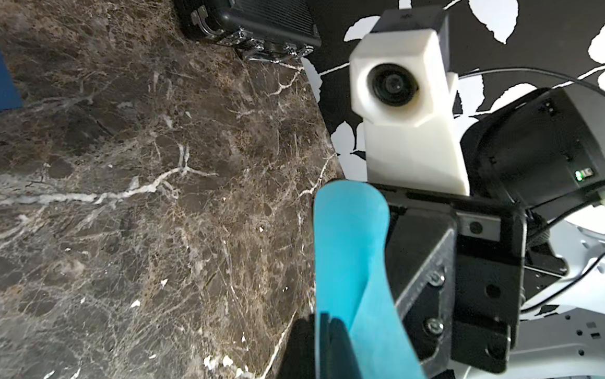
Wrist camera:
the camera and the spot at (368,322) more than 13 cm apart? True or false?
False.
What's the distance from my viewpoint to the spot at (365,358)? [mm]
Looks like 91 mm.
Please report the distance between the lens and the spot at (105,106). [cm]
Estimated at 30.5 cm.
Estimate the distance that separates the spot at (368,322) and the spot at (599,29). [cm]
Close to 72.4 cm.
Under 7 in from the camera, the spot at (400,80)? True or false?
True.
